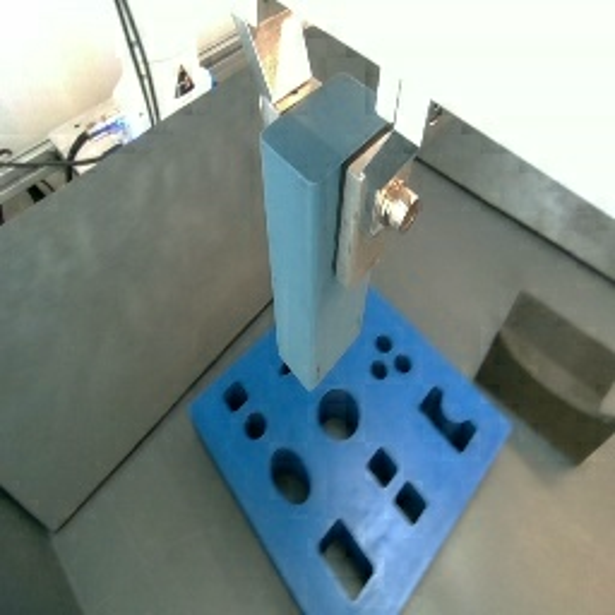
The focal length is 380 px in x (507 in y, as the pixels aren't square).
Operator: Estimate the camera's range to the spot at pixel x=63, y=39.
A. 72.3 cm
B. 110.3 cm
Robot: A
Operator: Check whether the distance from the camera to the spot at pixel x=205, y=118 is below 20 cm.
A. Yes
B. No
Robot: B
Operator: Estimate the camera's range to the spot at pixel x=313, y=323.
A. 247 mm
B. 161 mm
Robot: B
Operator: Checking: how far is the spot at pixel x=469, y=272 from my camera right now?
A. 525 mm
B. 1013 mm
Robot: A
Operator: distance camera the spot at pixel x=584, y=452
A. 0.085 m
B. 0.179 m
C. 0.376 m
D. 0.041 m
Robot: C
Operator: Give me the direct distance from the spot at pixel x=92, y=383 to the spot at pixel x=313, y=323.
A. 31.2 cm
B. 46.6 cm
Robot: A
